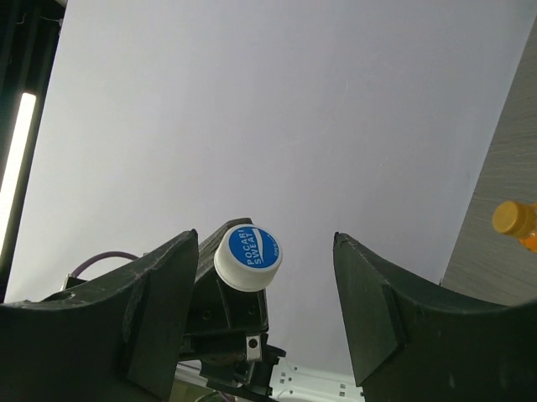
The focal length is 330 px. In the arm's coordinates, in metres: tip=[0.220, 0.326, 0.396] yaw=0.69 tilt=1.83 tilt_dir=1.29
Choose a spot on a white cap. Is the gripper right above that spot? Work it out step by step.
White cap: at (248, 251)
Going straight down, the gripper lands at: (263, 240)
Offset right in the image: about -0.008 m
Offset up in the image: about -0.003 m
Image right, in the arm's axes = (cos(yaw), sin(yaw)) = (cos(0.69), sin(0.69)) = (0.771, 0.637)
Image up, in the arm's axes = (-sin(yaw), cos(yaw)) = (-0.637, 0.771)
Move = offset right * image right + offset up * image up = -0.008 * (0.771, 0.637) + (-0.003) * (-0.637, 0.771) = (-0.004, -0.007) m
Target = tip + move = (0.220, 0.326) + (-0.004, -0.007) = (0.216, 0.319) m
Distance to move = sqrt((-0.004)^2 + (-0.007)^2) = 0.008 m
Lined up (within 0.02 m)? 0.008 < 0.02, so yes
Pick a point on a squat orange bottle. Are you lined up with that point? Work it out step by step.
Squat orange bottle: at (513, 218)
Going straight down, the gripper lands at: (263, 240)
Offset right in the image: about 0.109 m
Offset up in the image: about 0.207 m
Image right, in the arm's axes = (cos(yaw), sin(yaw)) = (cos(0.69), sin(0.69)) = (0.771, 0.637)
Image up, in the arm's axes = (-sin(yaw), cos(yaw)) = (-0.637, 0.771)
Move = offset right * image right + offset up * image up = 0.109 * (0.771, 0.637) + 0.207 * (-0.637, 0.771) = (-0.048, 0.229) m
Target = tip + move = (0.220, 0.326) + (-0.048, 0.229) = (0.172, 0.555) m
Distance to move = sqrt((-0.048)^2 + 0.229^2) = 0.234 m
Lined up (within 0.02 m)? 0.234 >= 0.02, so no
